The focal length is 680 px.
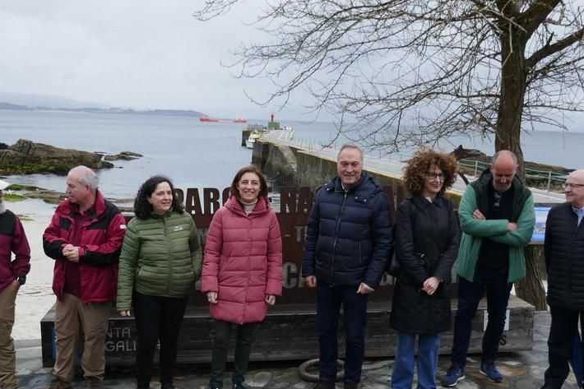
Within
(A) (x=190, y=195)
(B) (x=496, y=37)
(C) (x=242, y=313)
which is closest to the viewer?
(C) (x=242, y=313)

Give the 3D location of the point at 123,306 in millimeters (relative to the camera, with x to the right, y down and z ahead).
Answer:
(-1199, 797, 4760)

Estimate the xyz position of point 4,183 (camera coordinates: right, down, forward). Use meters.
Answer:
(-2.11, -0.08, 4.93)

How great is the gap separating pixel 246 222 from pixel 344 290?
868 millimetres

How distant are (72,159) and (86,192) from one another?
44.5m

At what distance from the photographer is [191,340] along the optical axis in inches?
223

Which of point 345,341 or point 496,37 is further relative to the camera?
point 496,37

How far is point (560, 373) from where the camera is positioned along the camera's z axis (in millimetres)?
5128

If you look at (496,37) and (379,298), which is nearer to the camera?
(379,298)

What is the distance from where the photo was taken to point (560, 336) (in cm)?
509

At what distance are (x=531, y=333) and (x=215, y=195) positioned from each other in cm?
314

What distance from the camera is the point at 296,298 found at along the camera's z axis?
6.10m

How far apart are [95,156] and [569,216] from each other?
50.1 metres

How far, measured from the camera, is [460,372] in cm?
542

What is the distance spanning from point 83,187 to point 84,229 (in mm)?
333

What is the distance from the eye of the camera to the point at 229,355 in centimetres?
575

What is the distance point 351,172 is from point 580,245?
170 cm

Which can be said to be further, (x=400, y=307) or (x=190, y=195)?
(x=190, y=195)

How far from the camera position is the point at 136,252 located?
4.85 m

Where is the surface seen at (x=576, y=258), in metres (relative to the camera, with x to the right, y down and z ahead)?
(2.02, 0.46, 4.88)

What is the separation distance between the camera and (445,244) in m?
4.96

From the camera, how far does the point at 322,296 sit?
5024 millimetres

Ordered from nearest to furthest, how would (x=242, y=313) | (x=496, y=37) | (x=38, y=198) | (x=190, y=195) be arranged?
(x=242, y=313)
(x=190, y=195)
(x=496, y=37)
(x=38, y=198)
